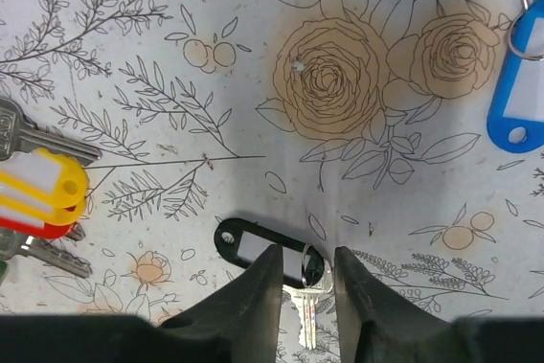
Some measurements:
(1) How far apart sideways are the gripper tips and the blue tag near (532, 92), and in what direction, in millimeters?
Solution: Should be 72 mm to the right.
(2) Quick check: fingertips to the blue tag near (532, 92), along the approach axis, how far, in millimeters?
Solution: About 23 mm along the axis.
